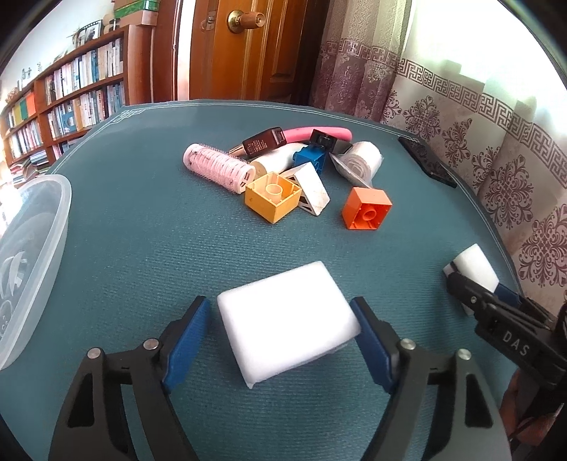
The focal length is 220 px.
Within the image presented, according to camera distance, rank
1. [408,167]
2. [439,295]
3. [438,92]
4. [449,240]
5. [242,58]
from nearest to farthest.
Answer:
[439,295] → [449,240] → [408,167] → [438,92] → [242,58]

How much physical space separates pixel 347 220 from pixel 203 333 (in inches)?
5.46

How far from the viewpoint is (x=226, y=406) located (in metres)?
0.084

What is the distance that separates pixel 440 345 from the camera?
0.375ft

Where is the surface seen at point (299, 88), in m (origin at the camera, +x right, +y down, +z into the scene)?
(0.086, -0.667, 0.769)

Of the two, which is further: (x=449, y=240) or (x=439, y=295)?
(x=449, y=240)

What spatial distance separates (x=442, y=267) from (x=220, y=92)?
0.579m

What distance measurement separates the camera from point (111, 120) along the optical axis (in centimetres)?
31.2

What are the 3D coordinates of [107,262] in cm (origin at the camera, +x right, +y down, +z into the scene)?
(-12.4, 1.5, 12.1)

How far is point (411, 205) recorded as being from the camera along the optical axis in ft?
0.707

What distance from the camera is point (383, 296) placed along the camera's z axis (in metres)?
0.138

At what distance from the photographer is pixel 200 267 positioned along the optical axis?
13.3 centimetres

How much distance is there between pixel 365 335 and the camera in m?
0.087

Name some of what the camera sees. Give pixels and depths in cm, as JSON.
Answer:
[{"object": "brown tube", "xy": [264, 142], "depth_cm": 18.3}, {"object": "teal tablecloth", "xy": [142, 248], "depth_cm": 13.4}, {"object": "orange brick", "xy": [367, 209], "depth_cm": 16.2}, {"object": "wrapped roll", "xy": [361, 160], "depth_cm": 19.4}, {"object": "yellow brick", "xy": [273, 197], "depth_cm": 15.9}, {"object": "pink hair roller", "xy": [218, 167], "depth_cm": 17.3}]

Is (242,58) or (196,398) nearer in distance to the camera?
(196,398)

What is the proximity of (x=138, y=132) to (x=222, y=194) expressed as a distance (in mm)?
240

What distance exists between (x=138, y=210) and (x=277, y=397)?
173 millimetres

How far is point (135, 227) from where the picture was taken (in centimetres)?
14.5
